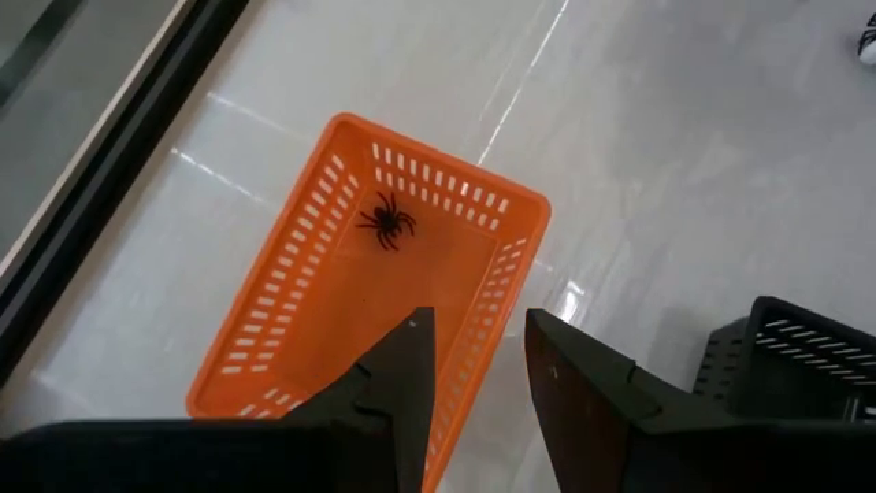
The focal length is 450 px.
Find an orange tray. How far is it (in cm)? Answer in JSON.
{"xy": [274, 349], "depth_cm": 23.7}
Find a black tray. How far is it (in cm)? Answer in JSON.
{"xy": [808, 363], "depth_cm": 23.8}
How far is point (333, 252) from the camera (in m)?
0.252
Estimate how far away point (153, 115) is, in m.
0.262
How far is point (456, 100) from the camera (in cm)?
27.5
